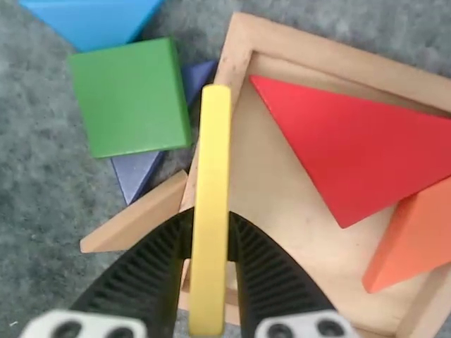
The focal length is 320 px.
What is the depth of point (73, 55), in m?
0.104
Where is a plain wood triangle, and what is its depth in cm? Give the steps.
Pixel: (137, 222)
Edges: (93, 252), (183, 187)
Apparent size = √((183 − 93)² + (252 − 187)²) = 111 px
Physical size ≈ 4.1 cm
Distance from the camera = focal length × physical size ÷ apparent size = 320 × 4.1 ÷ 111 = 11.8 cm
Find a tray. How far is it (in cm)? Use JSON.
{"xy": [337, 60], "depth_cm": 10.7}
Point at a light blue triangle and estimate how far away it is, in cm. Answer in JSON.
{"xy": [91, 17], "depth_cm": 10.5}
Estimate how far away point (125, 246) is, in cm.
12.6
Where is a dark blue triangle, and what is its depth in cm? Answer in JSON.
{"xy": [141, 176], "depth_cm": 12.3}
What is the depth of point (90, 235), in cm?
12.4
